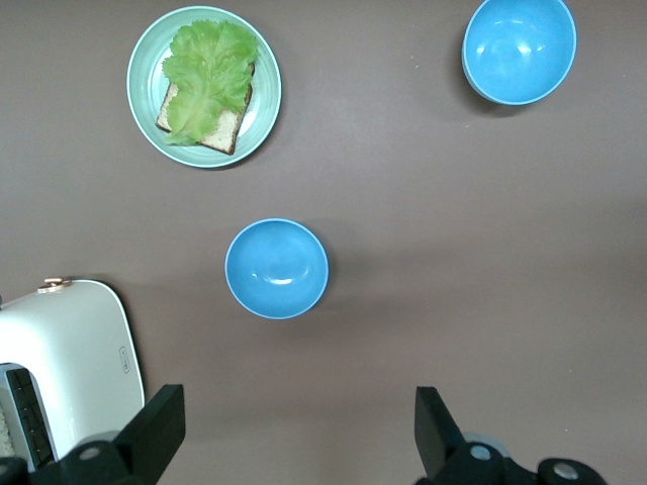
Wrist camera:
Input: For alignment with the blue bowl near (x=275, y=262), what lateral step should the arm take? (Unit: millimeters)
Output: left by 62
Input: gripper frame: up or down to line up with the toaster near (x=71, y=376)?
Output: down
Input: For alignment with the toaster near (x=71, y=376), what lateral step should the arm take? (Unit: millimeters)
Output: left by 278
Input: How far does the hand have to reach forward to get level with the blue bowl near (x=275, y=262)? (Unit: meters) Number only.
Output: 0.387
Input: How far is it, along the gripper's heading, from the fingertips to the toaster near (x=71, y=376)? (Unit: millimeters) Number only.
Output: 265
